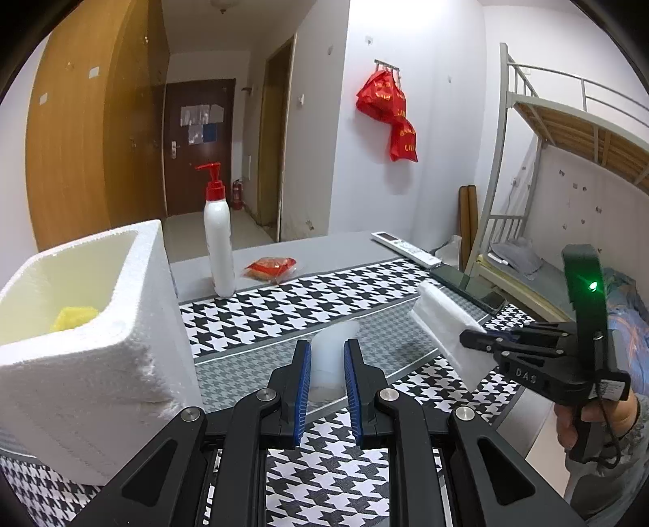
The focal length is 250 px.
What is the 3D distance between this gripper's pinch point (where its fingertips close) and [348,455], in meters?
0.130

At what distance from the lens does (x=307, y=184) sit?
64.32 inches

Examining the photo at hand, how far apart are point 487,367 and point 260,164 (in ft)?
9.271

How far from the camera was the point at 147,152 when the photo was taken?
5.665ft

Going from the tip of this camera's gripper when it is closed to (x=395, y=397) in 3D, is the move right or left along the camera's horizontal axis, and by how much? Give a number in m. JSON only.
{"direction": "right", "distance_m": 0.022}

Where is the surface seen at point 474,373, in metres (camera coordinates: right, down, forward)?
(0.154, 0.095, 0.214)

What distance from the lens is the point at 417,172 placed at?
1.619m

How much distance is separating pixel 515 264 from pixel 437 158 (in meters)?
1.003

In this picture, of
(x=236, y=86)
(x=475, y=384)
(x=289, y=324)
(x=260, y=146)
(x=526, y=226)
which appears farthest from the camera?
(x=236, y=86)

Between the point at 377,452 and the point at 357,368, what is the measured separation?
157 millimetres

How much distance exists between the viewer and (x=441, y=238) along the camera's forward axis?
83.71 inches

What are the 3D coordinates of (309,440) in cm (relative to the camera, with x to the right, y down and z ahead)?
(-1.5, 14.3, 19.3)

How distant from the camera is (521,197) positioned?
5.258 ft

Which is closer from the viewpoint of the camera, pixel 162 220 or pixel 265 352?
pixel 265 352

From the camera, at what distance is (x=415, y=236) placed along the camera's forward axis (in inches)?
76.18

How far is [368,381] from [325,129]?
155.5 cm

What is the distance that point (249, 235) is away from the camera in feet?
8.522

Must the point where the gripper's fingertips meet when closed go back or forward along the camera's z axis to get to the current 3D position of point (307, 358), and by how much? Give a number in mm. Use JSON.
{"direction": "back", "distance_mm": 28}

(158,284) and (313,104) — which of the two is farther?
(313,104)

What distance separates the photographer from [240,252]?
0.504m

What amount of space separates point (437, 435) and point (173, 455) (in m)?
0.076

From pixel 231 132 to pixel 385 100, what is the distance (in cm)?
284.5

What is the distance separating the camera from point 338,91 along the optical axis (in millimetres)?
1102

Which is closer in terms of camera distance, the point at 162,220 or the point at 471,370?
the point at 471,370

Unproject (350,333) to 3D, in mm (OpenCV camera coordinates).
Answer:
(13, 28, 134)

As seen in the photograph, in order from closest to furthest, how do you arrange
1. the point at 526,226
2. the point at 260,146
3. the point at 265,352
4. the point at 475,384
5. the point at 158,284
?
1. the point at 158,284
2. the point at 475,384
3. the point at 265,352
4. the point at 526,226
5. the point at 260,146

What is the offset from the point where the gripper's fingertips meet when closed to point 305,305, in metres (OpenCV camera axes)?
(-0.030, 0.000, 0.239)
